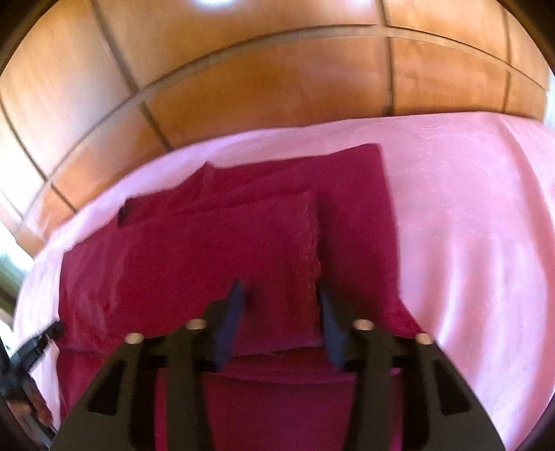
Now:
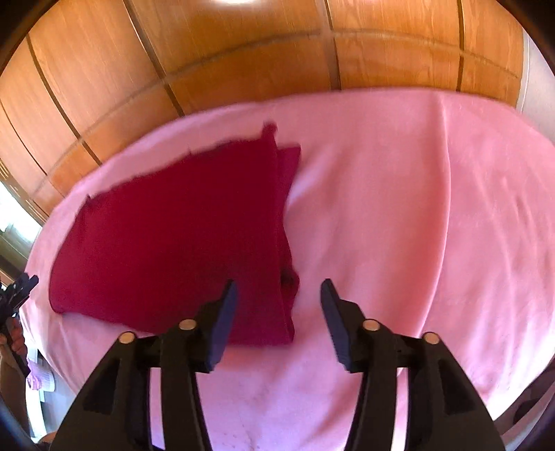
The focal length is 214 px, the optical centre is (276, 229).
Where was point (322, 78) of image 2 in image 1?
[373, 95]
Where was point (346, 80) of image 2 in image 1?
[402, 99]
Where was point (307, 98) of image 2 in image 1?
[368, 128]
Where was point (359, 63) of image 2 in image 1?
[418, 77]
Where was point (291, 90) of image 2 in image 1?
[332, 111]
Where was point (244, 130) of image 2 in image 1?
hidden
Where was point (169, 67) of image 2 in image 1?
[145, 78]
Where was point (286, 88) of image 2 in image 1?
[325, 109]
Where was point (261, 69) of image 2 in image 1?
[289, 78]
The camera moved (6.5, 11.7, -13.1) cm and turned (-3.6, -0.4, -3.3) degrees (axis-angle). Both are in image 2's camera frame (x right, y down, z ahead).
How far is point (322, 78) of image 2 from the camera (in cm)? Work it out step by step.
Same point in image 1: (373, 95)
Lens distortion: too large to triangulate
Depth ≈ 37.5 cm
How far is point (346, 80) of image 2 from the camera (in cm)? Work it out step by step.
Same point in image 1: (402, 99)
Lens distortion: too large to triangulate
Depth ≈ 37.1 cm
